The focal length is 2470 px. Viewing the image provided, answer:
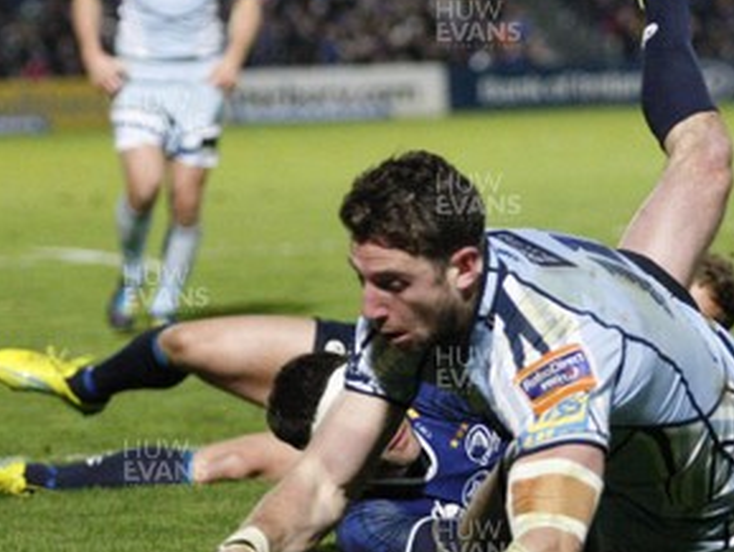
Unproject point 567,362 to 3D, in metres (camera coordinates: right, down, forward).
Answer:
(0.44, 0.19, 5.37)

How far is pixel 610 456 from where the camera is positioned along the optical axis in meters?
5.85

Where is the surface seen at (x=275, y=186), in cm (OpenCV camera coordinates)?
(-95, -93, 2597)

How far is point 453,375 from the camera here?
5.62 meters

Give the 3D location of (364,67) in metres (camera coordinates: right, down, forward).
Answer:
(-0.04, -3.57, 42.54)

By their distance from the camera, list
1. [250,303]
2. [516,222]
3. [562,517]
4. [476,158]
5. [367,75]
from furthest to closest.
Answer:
[367,75] → [476,158] → [516,222] → [250,303] → [562,517]

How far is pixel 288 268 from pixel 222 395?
5.86m

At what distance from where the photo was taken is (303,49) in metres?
43.5

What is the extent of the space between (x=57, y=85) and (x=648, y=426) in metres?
35.8

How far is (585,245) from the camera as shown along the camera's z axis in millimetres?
5849

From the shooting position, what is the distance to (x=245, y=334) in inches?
346

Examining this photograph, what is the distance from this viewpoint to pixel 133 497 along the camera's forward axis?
8.61 m

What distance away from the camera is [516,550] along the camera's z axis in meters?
5.33

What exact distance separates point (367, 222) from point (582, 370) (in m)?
0.57

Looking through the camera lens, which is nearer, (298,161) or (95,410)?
(95,410)

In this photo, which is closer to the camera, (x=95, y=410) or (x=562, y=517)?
(x=562, y=517)

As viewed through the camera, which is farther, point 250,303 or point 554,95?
point 554,95

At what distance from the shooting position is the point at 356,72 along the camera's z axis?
41884mm

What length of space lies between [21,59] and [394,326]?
37.4 metres

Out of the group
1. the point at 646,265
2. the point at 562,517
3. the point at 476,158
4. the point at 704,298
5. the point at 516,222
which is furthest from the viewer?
the point at 476,158

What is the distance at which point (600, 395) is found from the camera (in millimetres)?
5381

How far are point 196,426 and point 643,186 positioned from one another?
14.0 meters

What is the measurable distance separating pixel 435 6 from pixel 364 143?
12.1 meters
